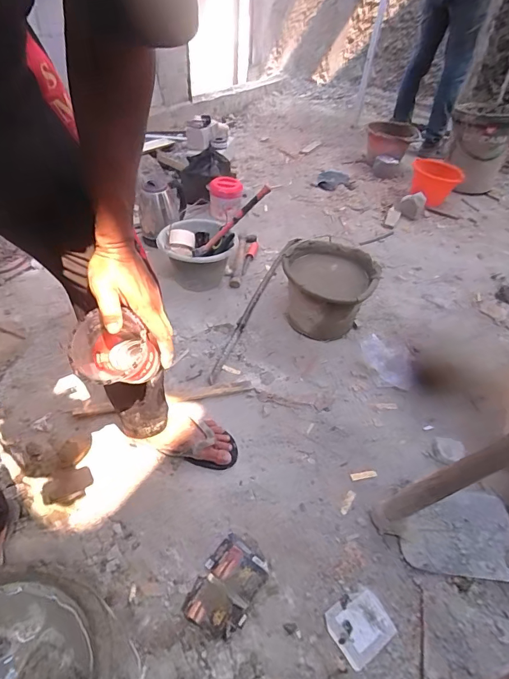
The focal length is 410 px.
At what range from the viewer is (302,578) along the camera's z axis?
77.3 cm

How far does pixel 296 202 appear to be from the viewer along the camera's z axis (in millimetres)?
1854

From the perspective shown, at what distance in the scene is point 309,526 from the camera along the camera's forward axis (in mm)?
839

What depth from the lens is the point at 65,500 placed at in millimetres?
844

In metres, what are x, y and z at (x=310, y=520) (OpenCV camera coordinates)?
(0.113, 0.368, 0.847)

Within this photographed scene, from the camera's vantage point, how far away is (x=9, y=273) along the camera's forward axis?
1352 millimetres

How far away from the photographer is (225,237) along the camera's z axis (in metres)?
1.285

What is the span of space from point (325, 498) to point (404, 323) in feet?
2.124

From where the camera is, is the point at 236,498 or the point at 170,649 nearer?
the point at 170,649

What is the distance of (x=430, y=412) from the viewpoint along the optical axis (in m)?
1.036

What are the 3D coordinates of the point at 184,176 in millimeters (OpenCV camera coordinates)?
(-309, -724, 1766)

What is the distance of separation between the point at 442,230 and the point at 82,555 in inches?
67.83

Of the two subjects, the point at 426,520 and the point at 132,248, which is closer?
the point at 132,248

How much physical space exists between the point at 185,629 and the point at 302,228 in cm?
137.5

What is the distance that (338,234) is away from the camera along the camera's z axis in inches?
64.25

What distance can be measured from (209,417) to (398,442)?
45.4 centimetres

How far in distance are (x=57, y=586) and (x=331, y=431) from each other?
0.635m

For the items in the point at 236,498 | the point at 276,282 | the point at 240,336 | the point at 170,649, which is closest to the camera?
the point at 170,649

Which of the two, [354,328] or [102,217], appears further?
[354,328]

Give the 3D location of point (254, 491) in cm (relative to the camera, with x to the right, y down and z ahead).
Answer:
(-0.1, 32.1, 87.9)

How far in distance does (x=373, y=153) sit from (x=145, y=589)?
7.073 feet

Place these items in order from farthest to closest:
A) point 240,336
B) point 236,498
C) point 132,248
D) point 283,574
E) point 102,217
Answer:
point 240,336 > point 236,498 > point 283,574 > point 132,248 > point 102,217

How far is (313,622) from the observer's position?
725 mm
